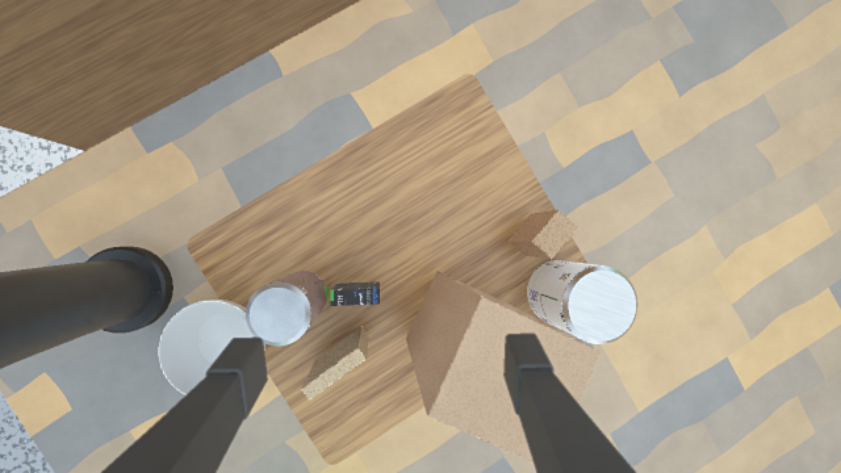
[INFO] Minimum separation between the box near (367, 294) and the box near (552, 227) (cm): 15.5
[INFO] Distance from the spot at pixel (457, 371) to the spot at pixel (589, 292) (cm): 18.8
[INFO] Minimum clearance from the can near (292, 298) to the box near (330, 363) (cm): 4.0
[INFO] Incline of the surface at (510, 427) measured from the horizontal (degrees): 0
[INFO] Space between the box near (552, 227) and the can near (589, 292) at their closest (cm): 1.9
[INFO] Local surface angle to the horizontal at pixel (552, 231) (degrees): 1
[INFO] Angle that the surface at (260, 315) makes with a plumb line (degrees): 90
